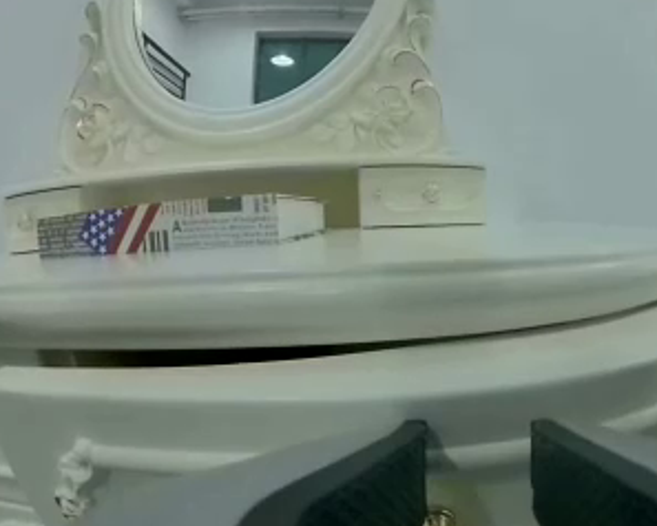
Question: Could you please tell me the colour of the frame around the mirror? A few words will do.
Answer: Creamy white

Question: What is the true 3D distance from the white counter at (282,283) to the point at (558,109)? Roughly is fine.
Answer: approx 66 centimetres

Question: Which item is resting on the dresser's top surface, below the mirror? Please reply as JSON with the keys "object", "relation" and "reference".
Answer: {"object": "box with a stars-and-stripes design", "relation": "on", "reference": "dresser top"}

Question: The drawer at (324,396): more than 6.6 centimetres from the lens or not?
Answer: Yes.

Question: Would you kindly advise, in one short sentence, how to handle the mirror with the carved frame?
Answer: Avoid knocking or pressing on the glass, and touch the carved frame only gently.

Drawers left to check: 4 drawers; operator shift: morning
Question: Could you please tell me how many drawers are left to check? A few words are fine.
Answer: 4 drawers

